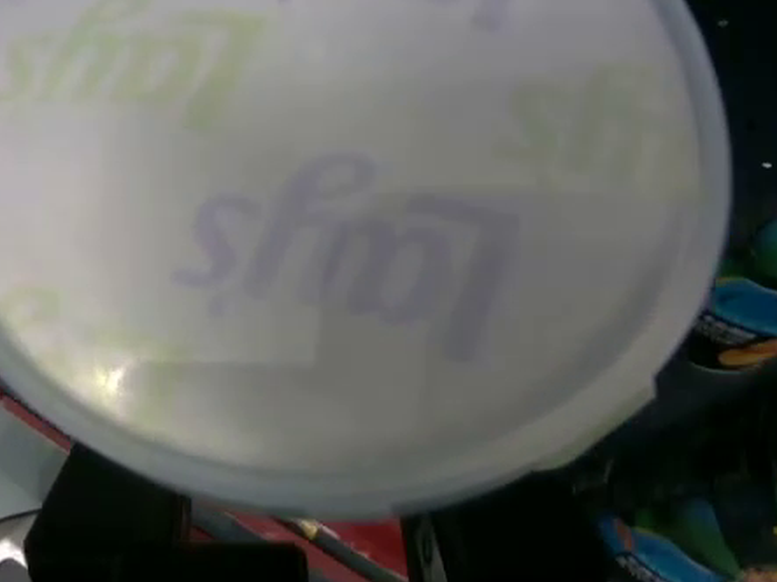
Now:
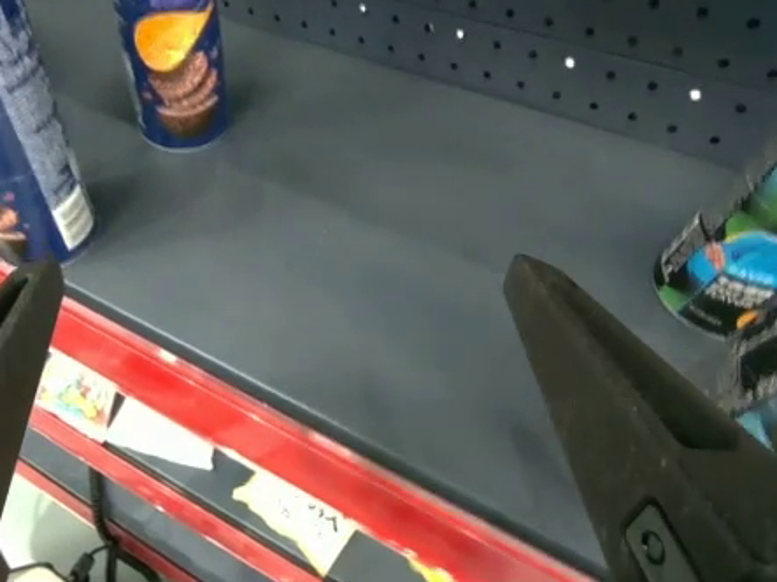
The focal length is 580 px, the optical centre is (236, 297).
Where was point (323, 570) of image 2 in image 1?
[310, 534]
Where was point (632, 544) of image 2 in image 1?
on the gripper
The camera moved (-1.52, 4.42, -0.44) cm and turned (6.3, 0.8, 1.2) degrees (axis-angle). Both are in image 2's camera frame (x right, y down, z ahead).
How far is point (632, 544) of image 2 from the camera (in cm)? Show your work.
Same point in image 1: it moves with the camera, so can't triangulate
Depth ≈ 8.4 cm
